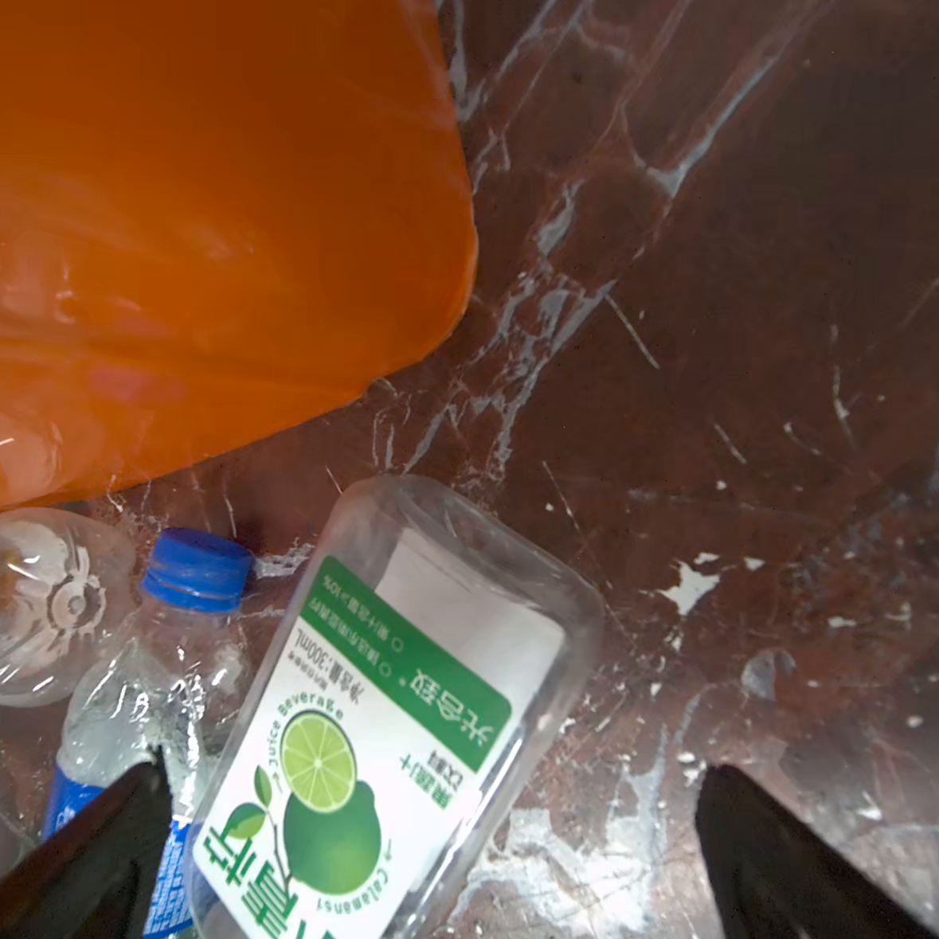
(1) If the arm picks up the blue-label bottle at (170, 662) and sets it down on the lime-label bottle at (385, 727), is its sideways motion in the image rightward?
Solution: yes
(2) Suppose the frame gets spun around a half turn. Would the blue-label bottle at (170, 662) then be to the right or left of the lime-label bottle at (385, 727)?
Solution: right
